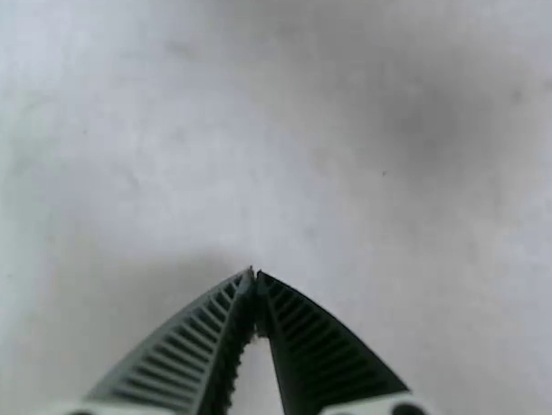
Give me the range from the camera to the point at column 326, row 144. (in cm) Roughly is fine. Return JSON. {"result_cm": 14}
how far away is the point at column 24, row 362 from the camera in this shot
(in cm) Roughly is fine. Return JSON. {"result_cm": 14}
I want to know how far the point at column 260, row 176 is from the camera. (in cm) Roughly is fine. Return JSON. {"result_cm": 14}
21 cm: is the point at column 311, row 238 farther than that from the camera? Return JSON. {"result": false}
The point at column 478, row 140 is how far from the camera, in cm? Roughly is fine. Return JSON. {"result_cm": 14}
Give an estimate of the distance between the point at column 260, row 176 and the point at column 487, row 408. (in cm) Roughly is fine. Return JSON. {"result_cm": 10}
